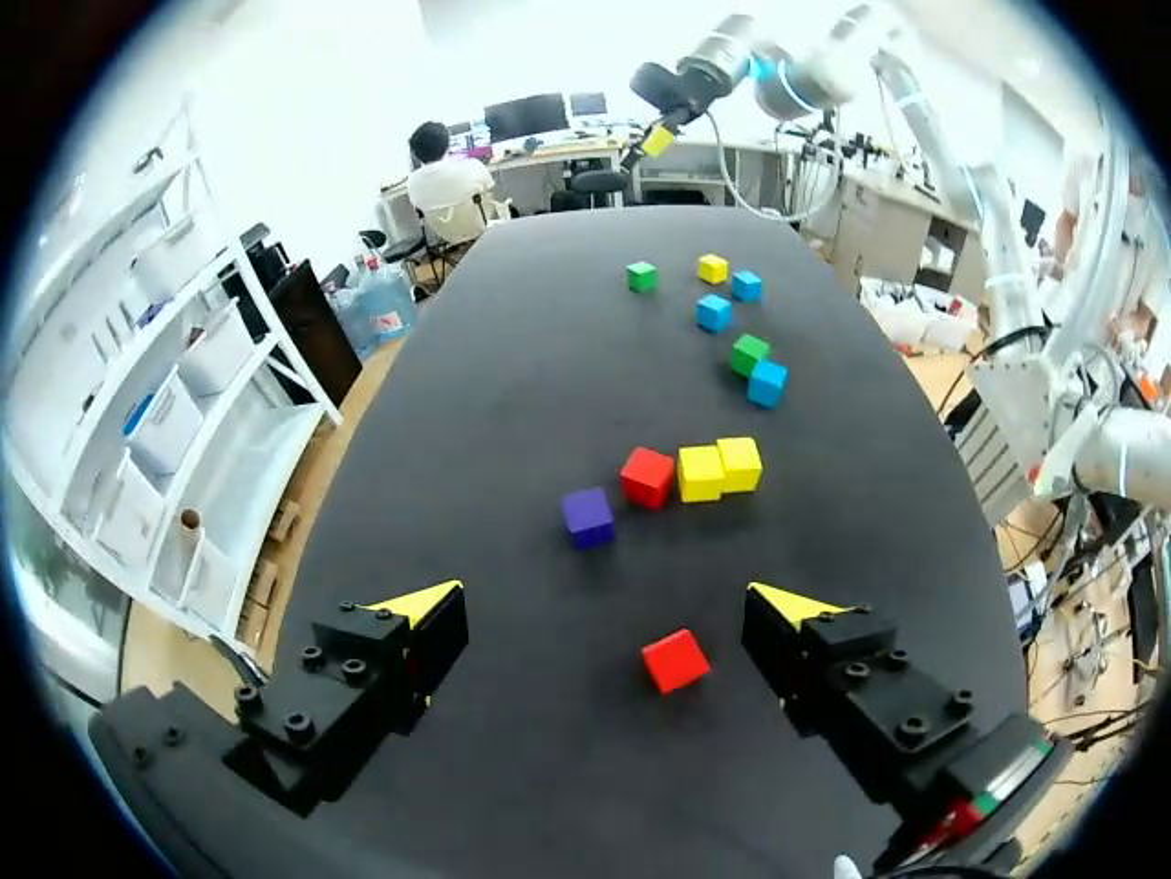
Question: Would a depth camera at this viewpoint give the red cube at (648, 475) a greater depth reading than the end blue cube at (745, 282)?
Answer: No

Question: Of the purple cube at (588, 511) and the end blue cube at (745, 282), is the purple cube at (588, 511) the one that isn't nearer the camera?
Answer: No

